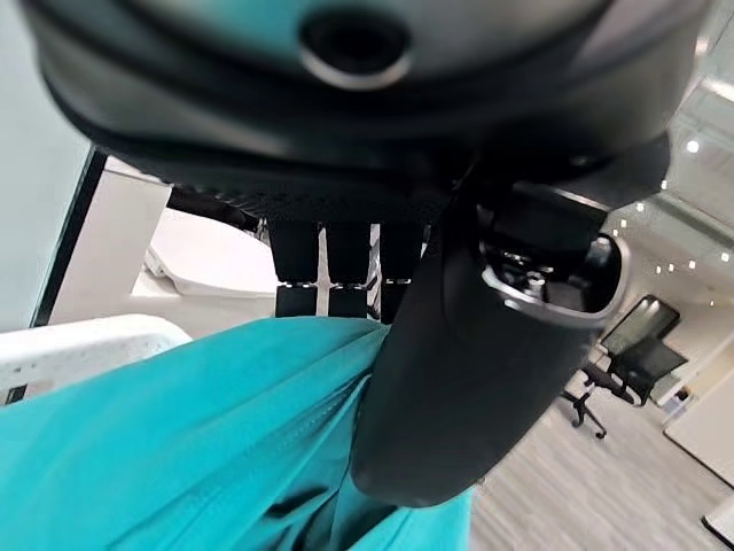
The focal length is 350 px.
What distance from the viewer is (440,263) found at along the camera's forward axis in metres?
0.075

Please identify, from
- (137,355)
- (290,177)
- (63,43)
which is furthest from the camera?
(137,355)

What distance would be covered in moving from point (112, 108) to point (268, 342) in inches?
3.47

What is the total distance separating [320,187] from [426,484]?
3.29 inches

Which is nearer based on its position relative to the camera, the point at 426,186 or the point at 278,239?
the point at 426,186

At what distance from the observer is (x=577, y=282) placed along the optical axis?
0.073 meters

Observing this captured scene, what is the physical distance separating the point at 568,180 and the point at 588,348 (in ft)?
0.114

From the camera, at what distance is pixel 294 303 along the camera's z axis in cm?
13.7

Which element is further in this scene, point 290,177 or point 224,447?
point 224,447

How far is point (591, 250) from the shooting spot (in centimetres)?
7.2

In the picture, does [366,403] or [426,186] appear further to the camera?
[366,403]

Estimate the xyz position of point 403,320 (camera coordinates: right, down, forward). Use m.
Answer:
(0.005, 0.008, 0.087)

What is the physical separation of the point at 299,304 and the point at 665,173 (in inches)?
4.57

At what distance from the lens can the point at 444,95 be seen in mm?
50

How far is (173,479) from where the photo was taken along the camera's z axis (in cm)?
11.2

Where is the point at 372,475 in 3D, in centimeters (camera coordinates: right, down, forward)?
(-0.3, 5.6, 10.4)

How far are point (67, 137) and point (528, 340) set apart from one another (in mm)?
231

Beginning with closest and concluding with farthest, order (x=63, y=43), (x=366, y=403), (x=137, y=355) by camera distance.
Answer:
(x=63, y=43), (x=366, y=403), (x=137, y=355)

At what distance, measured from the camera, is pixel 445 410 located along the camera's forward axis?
82mm

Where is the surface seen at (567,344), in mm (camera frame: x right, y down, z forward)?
(37, 11, 70)

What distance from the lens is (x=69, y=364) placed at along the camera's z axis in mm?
233

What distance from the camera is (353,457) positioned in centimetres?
10.9

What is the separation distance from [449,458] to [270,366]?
68 millimetres
